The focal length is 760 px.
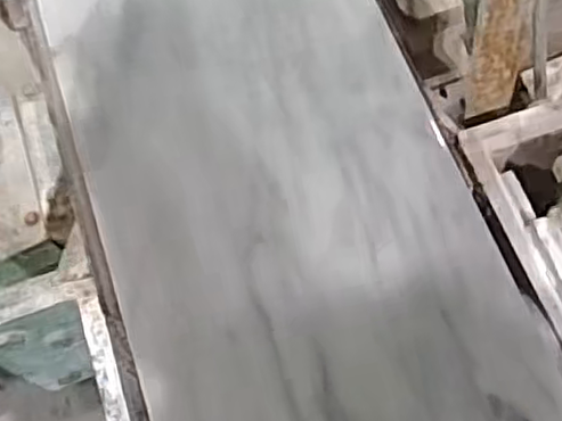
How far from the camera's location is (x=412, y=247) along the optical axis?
0.618 metres

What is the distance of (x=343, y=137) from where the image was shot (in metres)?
0.666

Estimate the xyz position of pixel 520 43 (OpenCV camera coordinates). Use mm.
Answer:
(210, -146, 668)

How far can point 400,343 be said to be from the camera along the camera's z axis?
1.908ft

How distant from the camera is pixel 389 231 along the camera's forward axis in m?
0.625

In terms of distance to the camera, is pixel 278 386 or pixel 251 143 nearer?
pixel 278 386

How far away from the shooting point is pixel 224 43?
2.391 feet

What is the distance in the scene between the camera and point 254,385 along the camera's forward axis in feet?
1.926

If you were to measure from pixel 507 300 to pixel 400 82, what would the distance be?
223 millimetres

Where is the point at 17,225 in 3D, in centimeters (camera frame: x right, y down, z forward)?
(-37.7, 2.4, 111.6)

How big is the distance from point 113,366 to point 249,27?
0.336 m

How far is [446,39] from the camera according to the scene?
87.0 centimetres

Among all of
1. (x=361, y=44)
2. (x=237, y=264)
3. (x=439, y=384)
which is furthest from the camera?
(x=361, y=44)

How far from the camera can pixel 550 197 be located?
71.2 centimetres

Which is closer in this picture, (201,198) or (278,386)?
(278,386)

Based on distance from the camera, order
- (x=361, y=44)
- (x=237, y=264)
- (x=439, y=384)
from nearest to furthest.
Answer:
(x=439, y=384) → (x=237, y=264) → (x=361, y=44)

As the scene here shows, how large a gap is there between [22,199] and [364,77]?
63.7cm

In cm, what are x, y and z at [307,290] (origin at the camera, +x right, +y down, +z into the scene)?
(2.2, 6.6, 61.5)

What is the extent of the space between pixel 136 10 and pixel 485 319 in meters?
0.445

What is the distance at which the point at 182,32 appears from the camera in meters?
0.741

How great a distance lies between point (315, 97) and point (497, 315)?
0.255m

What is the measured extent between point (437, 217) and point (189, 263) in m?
0.209
